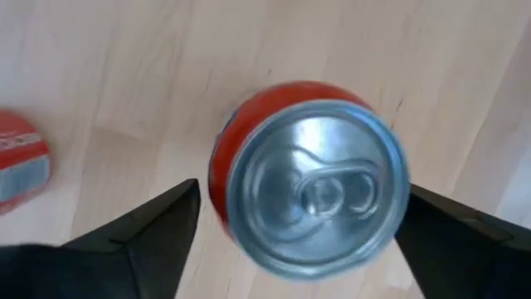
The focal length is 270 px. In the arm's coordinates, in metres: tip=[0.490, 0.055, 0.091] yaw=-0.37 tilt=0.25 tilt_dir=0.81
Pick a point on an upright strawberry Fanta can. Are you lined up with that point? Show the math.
Upright strawberry Fanta can: at (309, 179)
Going straight down, the gripper lands at: (292, 196)
Offset right in the picture ≈ -0.001 m
Offset up in the picture ≈ 0.014 m
Picture right, in the arm's axes = (cos(yaw), sin(yaw)) = (cos(-0.37), sin(-0.37)) = (0.932, -0.362)
Picture up, in the arm's axes = (-sin(yaw), cos(yaw)) = (0.362, 0.932)
Move = offset right · picture right + offset up · picture up = -0.001 · (0.932, -0.362) + 0.014 · (0.362, 0.932) = (0.004, 0.013) m
New position = tip + move = (0.490, 0.055) + (0.004, 0.013) = (0.494, 0.068) m
Distance to move = √(0.004² + 0.013²) = 0.014 m
Lined up (within 0.02 m)? 0.014 < 0.02, so yes
